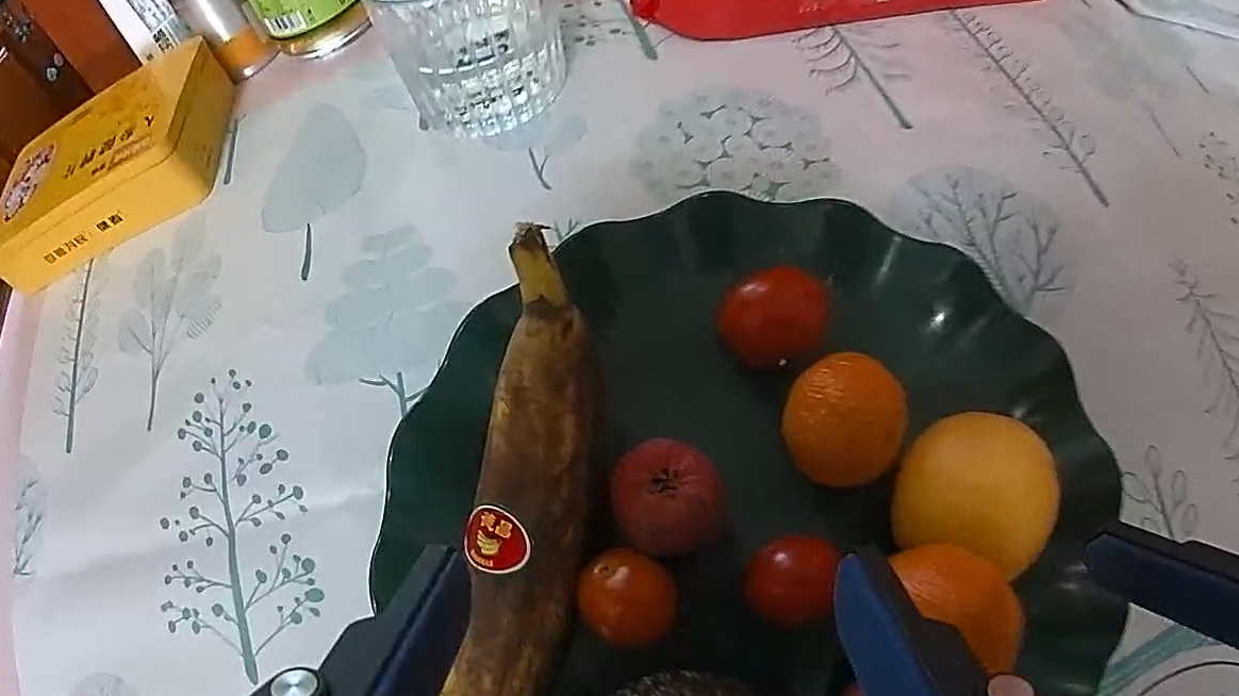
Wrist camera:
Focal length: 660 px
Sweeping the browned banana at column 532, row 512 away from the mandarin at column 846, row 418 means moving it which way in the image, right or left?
left
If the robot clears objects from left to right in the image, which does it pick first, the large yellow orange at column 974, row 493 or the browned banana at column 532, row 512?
the browned banana
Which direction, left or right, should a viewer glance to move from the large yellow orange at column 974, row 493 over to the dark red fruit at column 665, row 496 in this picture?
left
